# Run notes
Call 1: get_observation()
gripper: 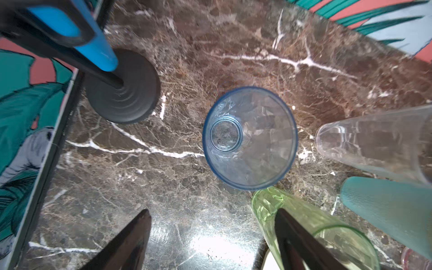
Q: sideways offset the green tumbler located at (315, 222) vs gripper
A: 9.6 cm to the right
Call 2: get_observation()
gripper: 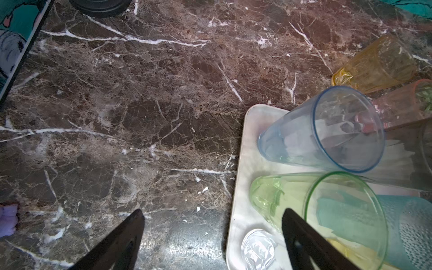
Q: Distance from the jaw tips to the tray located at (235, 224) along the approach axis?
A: 9.3 cm
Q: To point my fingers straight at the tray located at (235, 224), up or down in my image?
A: down
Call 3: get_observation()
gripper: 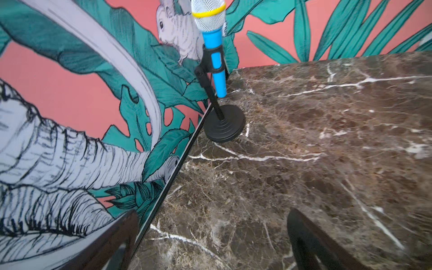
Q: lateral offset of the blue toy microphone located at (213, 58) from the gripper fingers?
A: 0.3 cm to the right
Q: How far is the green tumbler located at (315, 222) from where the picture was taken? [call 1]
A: 14.1 cm
